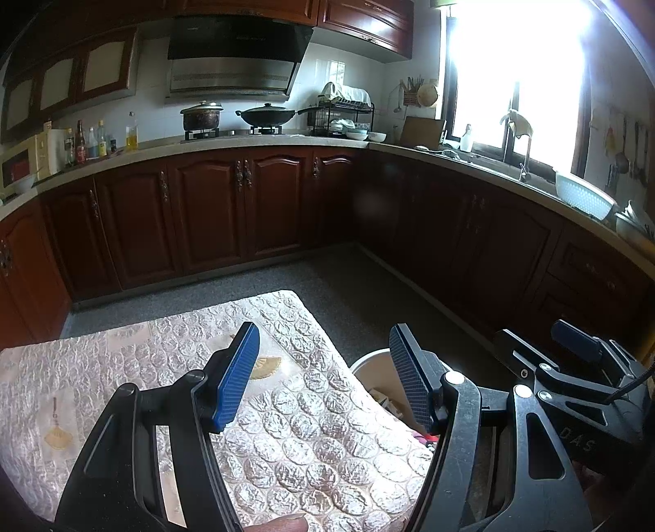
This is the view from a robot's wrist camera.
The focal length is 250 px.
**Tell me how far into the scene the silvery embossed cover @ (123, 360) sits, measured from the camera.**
approx. 0.304 meters

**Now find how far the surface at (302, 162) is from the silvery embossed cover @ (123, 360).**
approx. 1.320 meters

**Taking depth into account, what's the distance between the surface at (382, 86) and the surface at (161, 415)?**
approx. 2.594 meters

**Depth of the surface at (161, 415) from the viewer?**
approx. 0.061 meters

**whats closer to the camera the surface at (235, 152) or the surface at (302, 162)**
the surface at (235, 152)

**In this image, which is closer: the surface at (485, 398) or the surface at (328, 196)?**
the surface at (485, 398)

